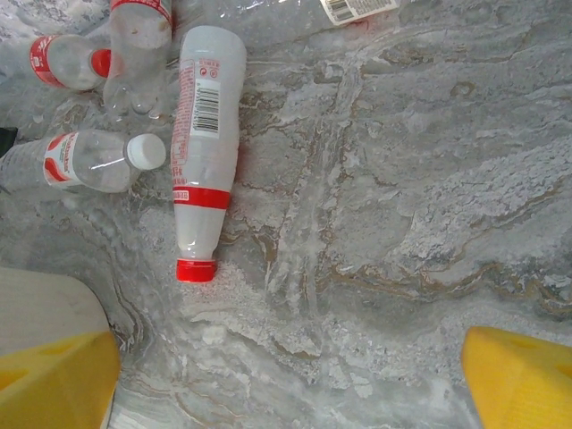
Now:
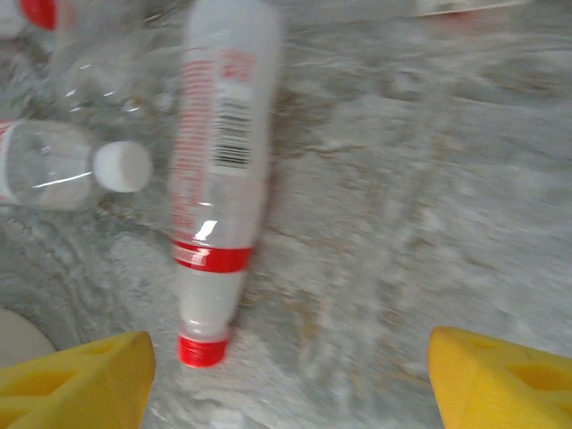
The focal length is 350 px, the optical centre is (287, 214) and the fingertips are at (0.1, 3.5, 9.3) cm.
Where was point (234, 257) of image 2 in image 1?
[213, 196]
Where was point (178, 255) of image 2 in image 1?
[175, 197]
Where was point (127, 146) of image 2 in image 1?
[148, 135]
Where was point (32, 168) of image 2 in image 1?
[89, 157]
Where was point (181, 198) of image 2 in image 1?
[175, 155]
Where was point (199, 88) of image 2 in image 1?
[187, 85]
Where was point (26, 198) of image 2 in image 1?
[85, 178]
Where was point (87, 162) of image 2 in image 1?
[122, 151]
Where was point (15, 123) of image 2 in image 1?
[80, 131]
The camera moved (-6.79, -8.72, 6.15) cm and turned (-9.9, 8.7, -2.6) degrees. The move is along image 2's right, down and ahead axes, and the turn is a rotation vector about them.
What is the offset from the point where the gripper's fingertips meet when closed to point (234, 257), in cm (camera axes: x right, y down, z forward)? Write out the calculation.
Match in image 1: (213, 196)
Lens distortion: small
With the camera's turn undone = (213, 196) rotated by (9.9, -8.7, 2.6) degrees = (155, 127)
Disparity in y = 127 − 257 = -130 px
Pixels from centre = 127 − 214 = -87 px
Depth = (focal length × move down − pixels from centre × move ahead) / disparity = (350 × (-8.72) − (-87) × 6.15) / (-130) = (-3052 − (-535.05)) / (-130) = -2516.95 / (-130) = 19.4 cm
Right of the camera = (x − centre x) × depth / focal length = (234 − 287) × 19.4 / 350 = -2.9 cm
Down from the camera = (y − centre y) × depth / focal length = (257 − 214) × 19.4 / 350 = 2.4 cm
From the fingertips = (right, down, depth) − fingertips = (-2.9, 2.4, 19.4) − (0.1, 3.5, 9.3) = (-3.0, -1.1, 10.1) cm
Between the fingers? no
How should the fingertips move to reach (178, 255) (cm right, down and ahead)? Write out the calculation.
Match in image 1: (175, 197)
Lens distortion: small
With the camera's turn undone = (175, 197) rotated by (9.9, -8.7, 2.6) degrees = (111, 125)
Disparity in y = 125 − 255 = -130 px
Pixels from centre = 125 − 214 = -89 px
Depth = (focal length × move down − pixels from centre × move ahead) / disparity = (350 × (-8.72) − (-89) × 6.15) / (-130) = (-3052 − (-547.35)) / (-130) = -2504.65 / (-130) = 19.3 cm
Right of the camera = (x − centre x) × depth / focal length = (178 − 287) × 19.3 / 350 = -6.0 cm
Down from the camera = (y − centre y) × depth / focal length = (255 − 214) × 19.3 / 350 = 2.3 cm
From the fingertips = (right, down, depth) − fingertips = (-6.0, 2.3, 19.3) − (0.1, 3.5, 9.3) = (-6.1, -1.2, 10.0) cm
Between the fingers? no
